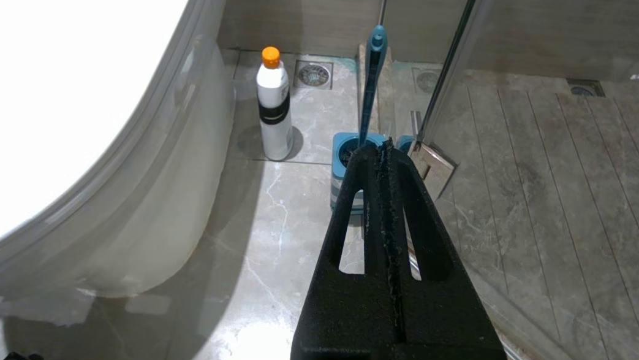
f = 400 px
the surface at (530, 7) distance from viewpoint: 32.4cm
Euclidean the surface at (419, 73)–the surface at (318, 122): 28.1cm
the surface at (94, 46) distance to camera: 45.4cm
